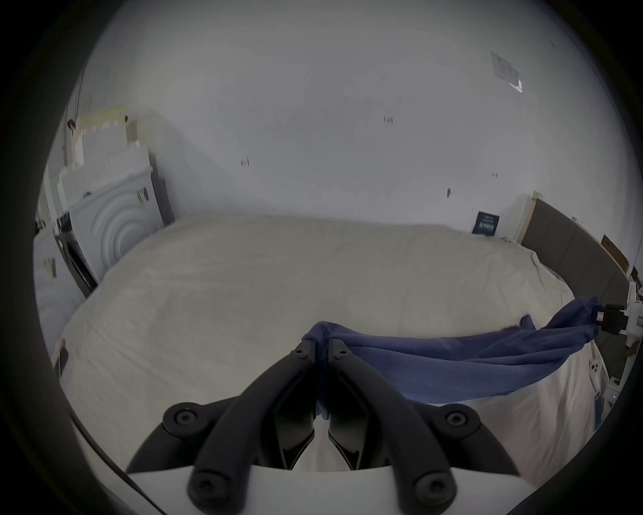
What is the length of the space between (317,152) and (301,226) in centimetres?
33.2

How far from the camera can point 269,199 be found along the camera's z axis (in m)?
0.880

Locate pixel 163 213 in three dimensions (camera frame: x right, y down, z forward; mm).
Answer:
(-1026, -290, 930)

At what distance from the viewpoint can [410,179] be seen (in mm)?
741

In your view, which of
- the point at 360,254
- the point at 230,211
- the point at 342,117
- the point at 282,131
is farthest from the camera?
the point at 230,211

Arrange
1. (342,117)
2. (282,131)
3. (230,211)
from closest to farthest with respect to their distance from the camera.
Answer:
(342,117), (282,131), (230,211)

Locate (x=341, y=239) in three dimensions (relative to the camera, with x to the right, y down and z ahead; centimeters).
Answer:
(6.6, -6.5, 66.2)

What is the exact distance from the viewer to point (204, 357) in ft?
0.924

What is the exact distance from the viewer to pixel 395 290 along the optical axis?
1.466 ft

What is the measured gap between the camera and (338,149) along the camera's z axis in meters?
0.718

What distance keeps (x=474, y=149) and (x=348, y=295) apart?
0.891m

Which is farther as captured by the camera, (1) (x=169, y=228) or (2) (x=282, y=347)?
(1) (x=169, y=228)

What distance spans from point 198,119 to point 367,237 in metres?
1.021

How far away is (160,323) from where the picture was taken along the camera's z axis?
1.070ft

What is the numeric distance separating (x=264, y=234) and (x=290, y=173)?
32.4cm

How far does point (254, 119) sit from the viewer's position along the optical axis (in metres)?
0.670

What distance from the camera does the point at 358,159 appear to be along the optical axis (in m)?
0.730

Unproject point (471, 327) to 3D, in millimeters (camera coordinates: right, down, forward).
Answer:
(350, 161, 335)

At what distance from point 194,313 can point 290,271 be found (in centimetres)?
27.1

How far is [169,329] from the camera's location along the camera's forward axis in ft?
1.042

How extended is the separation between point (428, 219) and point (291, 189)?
67.4cm

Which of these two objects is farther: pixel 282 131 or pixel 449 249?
pixel 282 131
